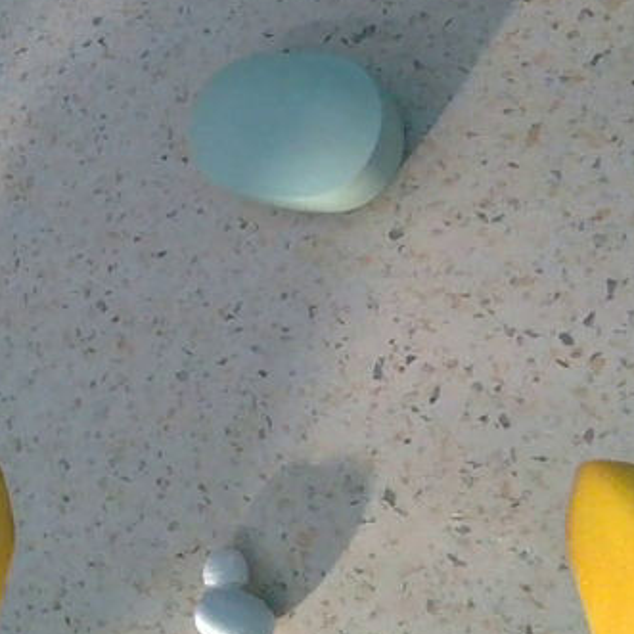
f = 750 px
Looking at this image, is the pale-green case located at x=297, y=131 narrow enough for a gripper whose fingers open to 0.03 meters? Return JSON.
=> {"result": false}
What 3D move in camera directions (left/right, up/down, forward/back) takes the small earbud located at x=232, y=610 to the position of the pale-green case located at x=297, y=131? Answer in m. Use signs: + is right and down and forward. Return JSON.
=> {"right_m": 0.017, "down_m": -0.122, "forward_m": 0.005}
